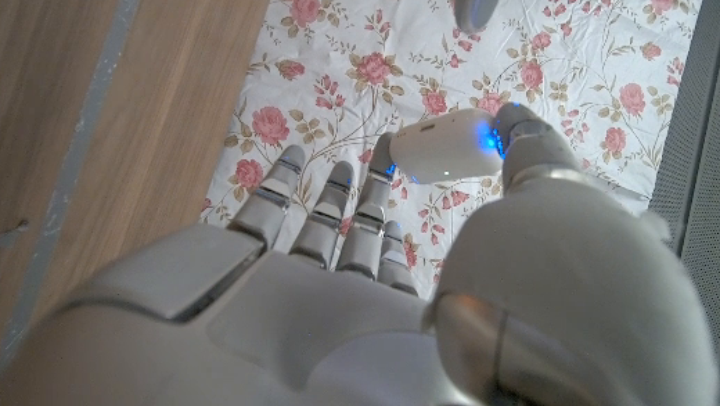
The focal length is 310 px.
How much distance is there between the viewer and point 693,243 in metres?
1.10

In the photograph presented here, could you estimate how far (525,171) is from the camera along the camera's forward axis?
0.269ft

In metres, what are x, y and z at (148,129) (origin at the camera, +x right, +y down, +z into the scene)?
(-0.233, -0.076, 0.361)

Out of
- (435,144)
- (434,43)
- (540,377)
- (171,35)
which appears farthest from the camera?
(434,43)

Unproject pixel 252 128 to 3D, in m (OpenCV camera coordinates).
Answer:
(-0.188, -0.123, 0.562)

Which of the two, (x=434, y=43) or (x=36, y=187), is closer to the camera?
(x=36, y=187)

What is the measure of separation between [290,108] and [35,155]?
359mm

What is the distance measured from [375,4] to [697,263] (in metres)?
1.46

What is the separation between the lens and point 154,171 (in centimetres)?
39.2

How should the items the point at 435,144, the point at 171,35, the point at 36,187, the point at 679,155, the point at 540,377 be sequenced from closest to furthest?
the point at 540,377, the point at 435,144, the point at 36,187, the point at 171,35, the point at 679,155

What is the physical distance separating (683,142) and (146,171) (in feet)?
5.80

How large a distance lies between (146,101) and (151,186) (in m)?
0.10

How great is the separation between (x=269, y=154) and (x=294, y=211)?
0.342ft

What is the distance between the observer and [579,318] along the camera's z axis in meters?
0.04

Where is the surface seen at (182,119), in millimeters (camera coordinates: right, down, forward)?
(-227, -99, 414)

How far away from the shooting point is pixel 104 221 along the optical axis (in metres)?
0.34

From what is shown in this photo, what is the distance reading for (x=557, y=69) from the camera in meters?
0.59

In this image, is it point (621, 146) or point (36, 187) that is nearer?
point (36, 187)

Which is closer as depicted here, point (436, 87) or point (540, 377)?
point (540, 377)

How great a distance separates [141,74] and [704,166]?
1.80 metres

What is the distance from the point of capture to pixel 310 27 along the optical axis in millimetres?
565

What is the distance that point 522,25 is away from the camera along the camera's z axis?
0.58 metres

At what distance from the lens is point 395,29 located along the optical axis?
575mm
